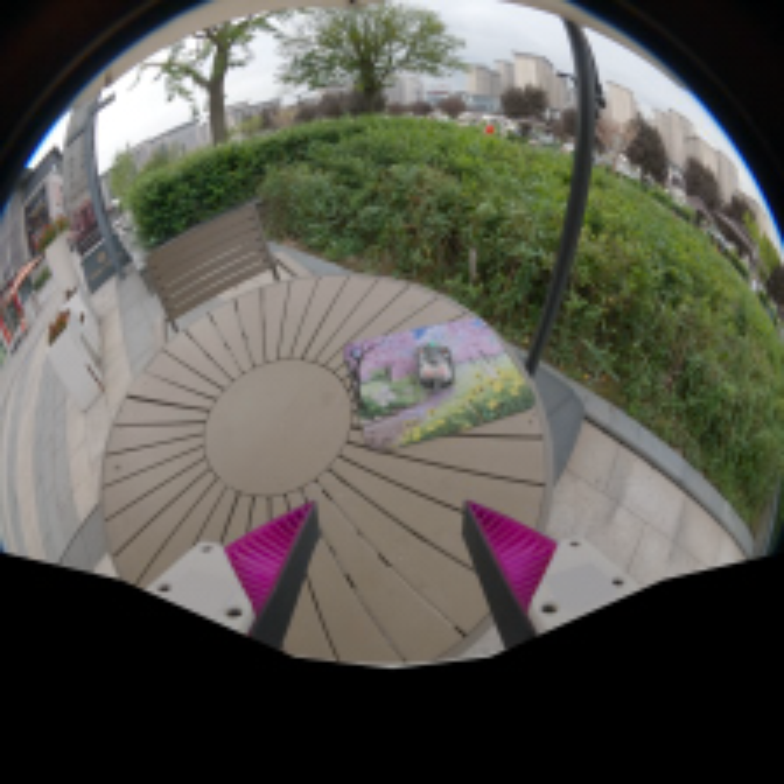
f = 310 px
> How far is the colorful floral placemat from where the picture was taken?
44.9 cm
